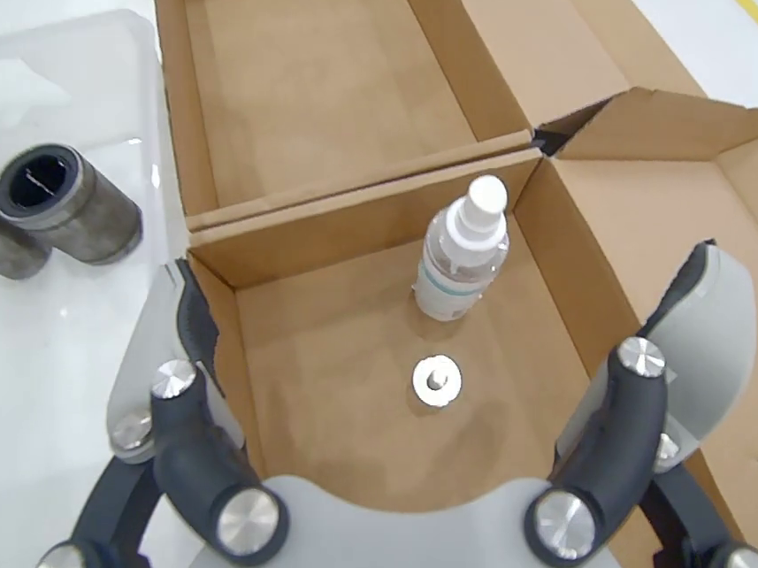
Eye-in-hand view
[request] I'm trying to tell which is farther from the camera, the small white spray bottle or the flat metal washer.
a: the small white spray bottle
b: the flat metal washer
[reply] b: the flat metal washer
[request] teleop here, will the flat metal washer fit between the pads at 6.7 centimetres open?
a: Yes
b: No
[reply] a: Yes
